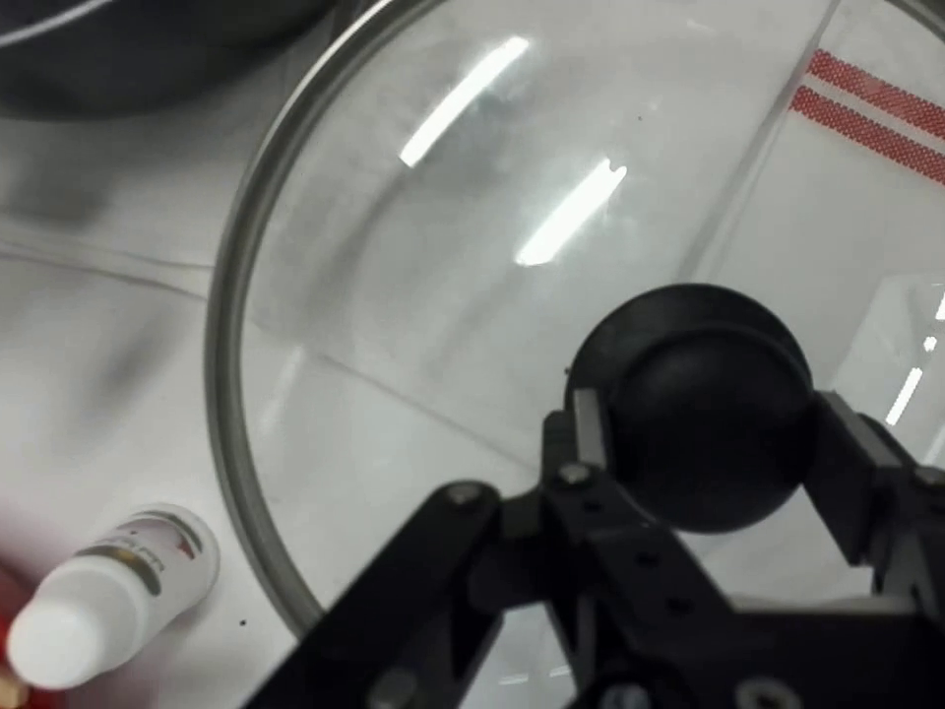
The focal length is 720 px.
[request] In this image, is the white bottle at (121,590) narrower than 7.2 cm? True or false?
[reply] true
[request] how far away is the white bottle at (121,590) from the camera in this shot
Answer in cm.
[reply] 23.9 cm
